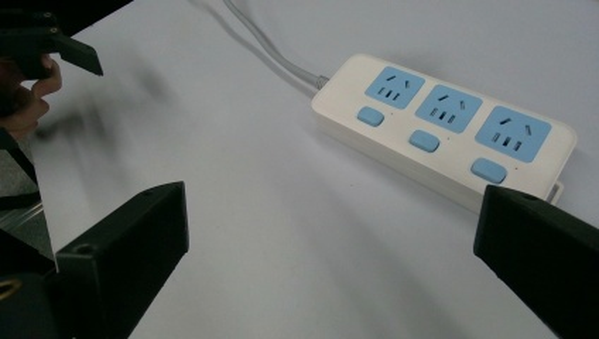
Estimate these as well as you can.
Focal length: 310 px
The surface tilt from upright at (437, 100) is 89 degrees.
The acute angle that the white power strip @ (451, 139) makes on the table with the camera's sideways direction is 39 degrees.
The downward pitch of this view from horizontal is 58 degrees.
